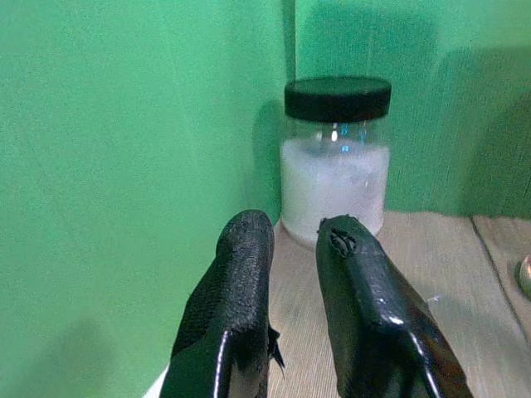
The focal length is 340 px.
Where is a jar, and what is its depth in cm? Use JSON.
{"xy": [334, 145], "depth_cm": 30.1}
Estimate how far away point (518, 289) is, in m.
0.281
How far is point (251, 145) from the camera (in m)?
0.325
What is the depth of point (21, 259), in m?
0.144
